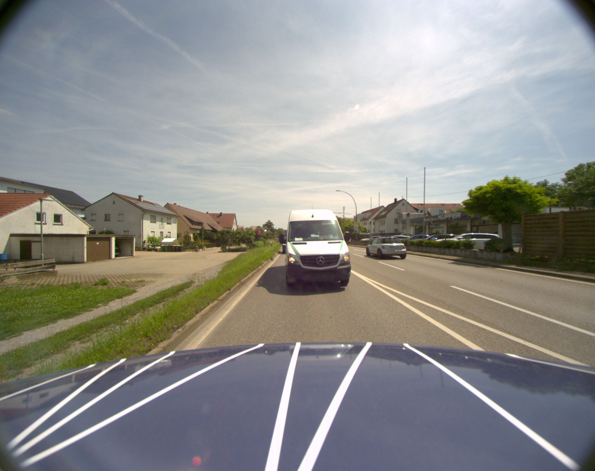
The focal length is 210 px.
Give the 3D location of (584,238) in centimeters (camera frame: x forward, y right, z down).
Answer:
(714, 989, 13)

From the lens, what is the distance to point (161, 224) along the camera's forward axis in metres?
39.2

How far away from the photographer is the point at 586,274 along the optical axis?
6.88 metres

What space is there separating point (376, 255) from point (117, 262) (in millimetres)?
22843

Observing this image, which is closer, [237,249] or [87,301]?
[87,301]

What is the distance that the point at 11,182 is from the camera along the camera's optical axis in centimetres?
2703

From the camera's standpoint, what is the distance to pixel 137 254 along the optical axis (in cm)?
2892

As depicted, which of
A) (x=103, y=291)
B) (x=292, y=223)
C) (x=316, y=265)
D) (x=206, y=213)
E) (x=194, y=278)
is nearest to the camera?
(x=316, y=265)

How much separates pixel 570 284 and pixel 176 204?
62.3m

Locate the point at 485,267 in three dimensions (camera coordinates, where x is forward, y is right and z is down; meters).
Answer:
(9.54, 8.63, 1.46)

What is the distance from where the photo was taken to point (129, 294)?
767 cm

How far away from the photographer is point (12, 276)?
391 inches

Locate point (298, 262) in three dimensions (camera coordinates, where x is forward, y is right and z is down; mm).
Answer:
(5875, 21, 772)

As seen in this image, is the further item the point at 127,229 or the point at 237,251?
the point at 127,229

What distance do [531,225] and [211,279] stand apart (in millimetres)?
14617

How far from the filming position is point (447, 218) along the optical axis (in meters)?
27.7

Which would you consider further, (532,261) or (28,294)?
(532,261)

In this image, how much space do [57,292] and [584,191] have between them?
57561mm

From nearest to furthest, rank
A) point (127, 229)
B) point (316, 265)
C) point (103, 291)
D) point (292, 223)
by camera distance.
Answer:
point (316, 265)
point (292, 223)
point (103, 291)
point (127, 229)

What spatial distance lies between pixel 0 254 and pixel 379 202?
123 feet

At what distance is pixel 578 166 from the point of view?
45.9 m

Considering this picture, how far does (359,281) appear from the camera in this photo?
7638mm

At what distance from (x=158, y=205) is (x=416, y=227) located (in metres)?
50.8
